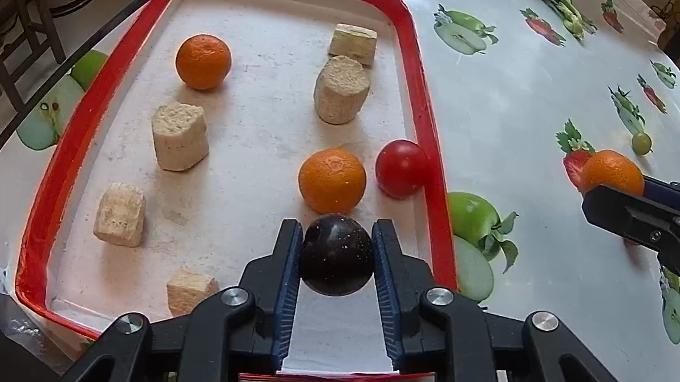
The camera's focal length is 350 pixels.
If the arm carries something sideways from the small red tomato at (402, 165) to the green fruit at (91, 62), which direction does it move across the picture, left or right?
left

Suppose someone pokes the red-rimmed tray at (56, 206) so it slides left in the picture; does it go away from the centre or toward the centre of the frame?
away from the centre

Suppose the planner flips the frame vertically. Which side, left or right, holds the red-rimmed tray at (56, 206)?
left

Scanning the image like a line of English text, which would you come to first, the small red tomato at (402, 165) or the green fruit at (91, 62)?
the green fruit

